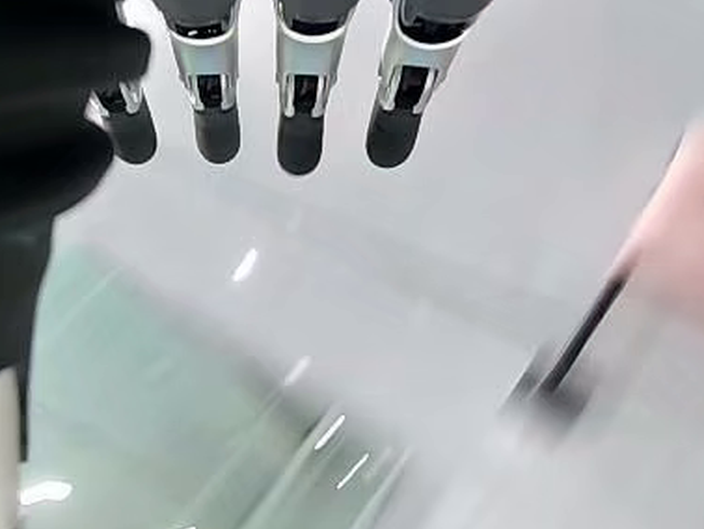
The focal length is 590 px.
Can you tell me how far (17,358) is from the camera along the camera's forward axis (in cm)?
5.8

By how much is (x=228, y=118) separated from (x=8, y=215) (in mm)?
132

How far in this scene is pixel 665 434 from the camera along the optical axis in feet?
2.216

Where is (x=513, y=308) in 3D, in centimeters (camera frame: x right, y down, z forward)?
(20.3, 5.7, 79.9)

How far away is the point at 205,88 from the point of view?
0.162m

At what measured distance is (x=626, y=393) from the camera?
710 mm

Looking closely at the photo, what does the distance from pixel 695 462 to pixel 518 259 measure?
30.8cm

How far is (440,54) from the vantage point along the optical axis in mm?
145

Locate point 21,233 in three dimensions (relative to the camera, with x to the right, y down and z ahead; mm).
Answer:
(-34, -3, 57)

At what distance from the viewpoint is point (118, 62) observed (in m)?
0.062

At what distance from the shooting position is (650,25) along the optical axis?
1.030m

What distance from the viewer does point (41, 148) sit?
5.7 cm

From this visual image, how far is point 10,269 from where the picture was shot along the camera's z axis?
0.057 m

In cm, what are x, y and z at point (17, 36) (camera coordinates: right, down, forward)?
(-3.0, -2.0, 5.0)
